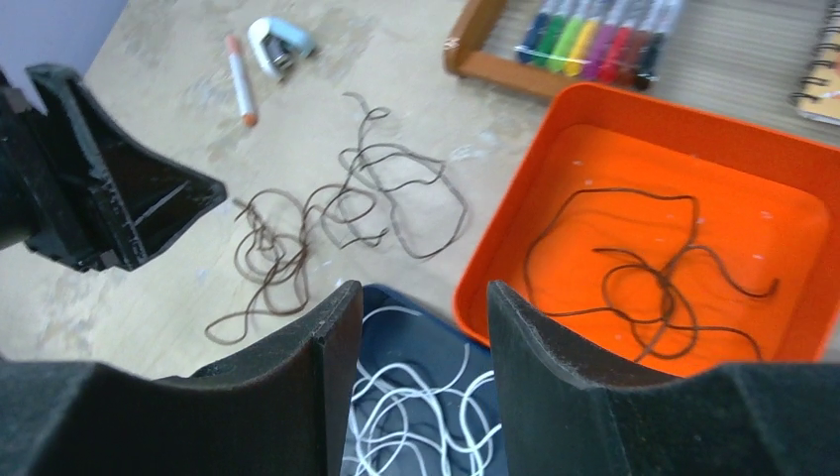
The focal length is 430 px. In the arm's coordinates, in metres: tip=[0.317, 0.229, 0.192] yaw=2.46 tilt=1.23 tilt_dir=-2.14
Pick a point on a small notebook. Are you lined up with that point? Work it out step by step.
Small notebook: pixel (817, 99)
Going straight down, the gripper lands at: (503, 339)
Error right in the picture ≈ 0.209 m
Error up in the picture ≈ 0.135 m
Picture right, in the arm's axes = (cos(yaw), sin(yaw)) = (cos(2.46), sin(2.46)) = (-0.777, 0.630)
Picture up, in the arm's axes = (-sin(yaw), cos(yaw)) = (-0.630, -0.777)
Move = error right × picture right + error up × picture up = 0.209 × (-0.777, 0.630) + 0.135 × (-0.630, -0.777) = (-0.247, 0.027) m
New position = tip + move = (0.317, 0.229) + (-0.247, 0.027) = (0.070, 0.256) m
Length of the move = √((-0.247)² + 0.027²) = 0.248 m
Lined up (within 0.02 m)? 0.248 ≥ 0.02, so no
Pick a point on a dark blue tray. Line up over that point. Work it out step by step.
Dark blue tray: pixel (418, 341)
Going straight down, the gripper lands at: (503, 339)
Error right in the picture ≈ -0.065 m
Error up in the picture ≈ 0.000 m
Picture right, in the arm's axes = (cos(yaw), sin(yaw)) = (cos(2.46), sin(2.46)) = (-0.777, 0.630)
Picture up, in the arm's axes = (-sin(yaw), cos(yaw)) = (-0.630, -0.777)
Move = error right × picture right + error up × picture up = -0.065 × (-0.777, 0.630) + 0.000 × (-0.630, -0.777) = (0.051, -0.041) m
New position = tip + move = (0.317, 0.229) + (0.051, -0.041) = (0.368, 0.188) m
Length of the move = √(0.051² + (-0.041)²) = 0.065 m
Lined up before moving (within 0.02 m)? 0.065 ≥ 0.02, so no
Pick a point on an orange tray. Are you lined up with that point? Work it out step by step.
Orange tray: pixel (619, 139)
Going straight down, the gripper lands at: (503, 339)
Error right in the picture ≈ 0.098 m
Error up in the picture ≈ 0.143 m
Picture right, in the arm's axes = (cos(yaw), sin(yaw)) = (cos(2.46), sin(2.46)) = (-0.777, 0.630)
Picture up, in the arm's axes = (-sin(yaw), cos(yaw)) = (-0.630, -0.777)
Move = error right × picture right + error up × picture up = 0.098 × (-0.777, 0.630) + 0.143 × (-0.630, -0.777) = (-0.166, -0.049) m
New position = tip + move = (0.317, 0.229) + (-0.166, -0.049) = (0.151, 0.180) m
Length of the move = √((-0.166)² + (-0.049)²) = 0.173 m
Lined up (within 0.02 m)? 0.173 ≥ 0.02, so no
